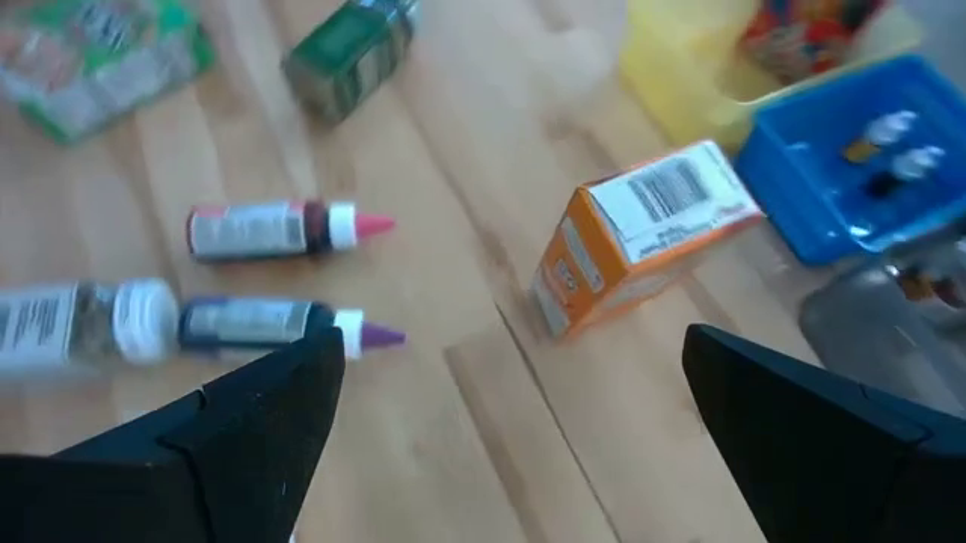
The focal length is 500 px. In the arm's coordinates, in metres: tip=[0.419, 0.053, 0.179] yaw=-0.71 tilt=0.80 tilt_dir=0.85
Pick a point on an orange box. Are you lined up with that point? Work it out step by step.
Orange box: pixel (649, 216)
Where the gripper would land if it went straight down: (496, 443)
Offset right in the picture: about 0.058 m
Offset up in the picture: about 0.075 m
Picture right, in the arm's axes = (cos(yaw), sin(yaw)) = (cos(-0.71), sin(-0.71)) = (0.758, -0.652)
Picture up, in the arm's axes = (-sin(yaw), cos(yaw)) = (0.652, 0.758)
Move = offset right * picture right + offset up * picture up = 0.058 * (0.758, -0.652) + 0.075 * (0.652, 0.758) = (0.093, 0.019) m
New position = tip + move = (0.419, 0.053) + (0.093, 0.019) = (0.512, 0.072) m
Distance to move = sqrt(0.093^2 + 0.019^2) = 0.095 m
Lined up (within 0.02 m)? 0.095 >= 0.02, so no
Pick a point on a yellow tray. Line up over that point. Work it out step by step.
Yellow tray: pixel (702, 88)
Where the gripper would land if it went straight down: (496, 443)
Offset right in the picture: about 0.134 m
Offset up in the picture: about 0.215 m
Picture right, in the arm's axes = (cos(yaw), sin(yaw)) = (cos(-0.71), sin(-0.71)) = (0.758, -0.652)
Picture up, in the arm's axes = (-sin(yaw), cos(yaw)) = (0.652, 0.758)
Move = offset right * picture right + offset up * picture up = 0.134 * (0.758, -0.652) + 0.215 * (0.652, 0.758) = (0.242, 0.076) m
New position = tip + move = (0.419, 0.053) + (0.242, 0.076) = (0.661, 0.129) m
Distance to move = sqrt(0.242^2 + 0.076^2) = 0.254 m
Lined up before moving (within 0.02 m)? 0.254 >= 0.02, so no
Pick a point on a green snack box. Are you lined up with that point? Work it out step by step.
Green snack box: pixel (95, 53)
Where the gripper would land if it went straight down: (496, 443)
Offset right in the picture: about -0.266 m
Offset up in the picture: about 0.236 m
Picture right, in the arm's axes = (cos(yaw), sin(yaw)) = (cos(-0.71), sin(-0.71)) = (0.758, -0.652)
Picture up, in the arm's axes = (-sin(yaw), cos(yaw)) = (0.652, 0.758)
Move = offset right * picture right + offset up * picture up = -0.266 * (0.758, -0.652) + 0.236 * (0.652, 0.758) = (-0.048, 0.352) m
New position = tip + move = (0.419, 0.053) + (-0.048, 0.352) = (0.371, 0.405) m
Distance to move = sqrt((-0.048)^2 + 0.352^2) = 0.355 m
Lined up (within 0.02 m)? 0.355 >= 0.02, so no
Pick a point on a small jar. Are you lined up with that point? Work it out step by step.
Small jar: pixel (82, 325)
Where the gripper would land if it went straight down: (496, 443)
Offset right in the picture: about -0.215 m
Offset up in the picture: about 0.050 m
Picture right, in the arm's axes = (cos(yaw), sin(yaw)) = (cos(-0.71), sin(-0.71)) = (0.758, -0.652)
Picture up, in the arm's axes = (-sin(yaw), cos(yaw)) = (0.652, 0.758)
Move = offset right * picture right + offset up * picture up = -0.215 * (0.758, -0.652) + 0.050 * (0.652, 0.758) = (-0.130, 0.178) m
New position = tip + move = (0.419, 0.053) + (-0.130, 0.178) = (0.289, 0.231) m
Distance to move = sqrt((-0.130)^2 + 0.178^2) = 0.220 m
Lined up (within 0.02 m)? 0.220 >= 0.02, so no
